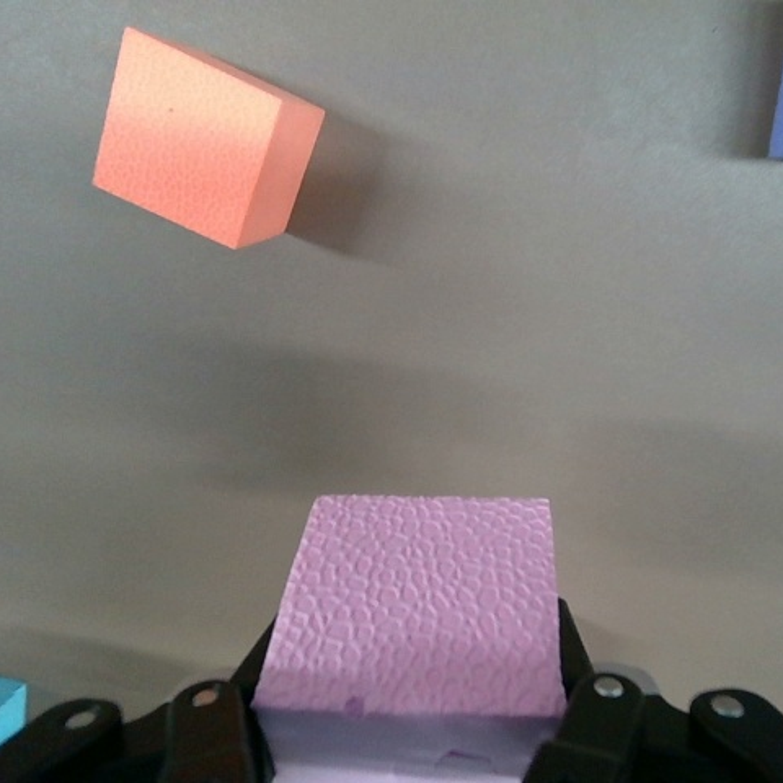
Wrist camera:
Q1. If the arm must approach the pink block at pixel [421, 599] from the side without crossing over the orange block at pixel [207, 145] in the image, should it come from the right or left?
A1. Right

Q2. Suppose a person claims the orange block at pixel [207, 145] is closer to the lens than the pink block at pixel [421, 599]. Is that person right or wrong?
A2. Wrong

Q3. If they were exactly equal in size, which would fill less of the frame: the pink block at pixel [421, 599] or the orange block at pixel [207, 145]?
A3. The orange block

Q4. If the image were mirrored left-to-right, which side would the orange block at pixel [207, 145] be on relative to the pink block at pixel [421, 599], right or left?
A4. Right

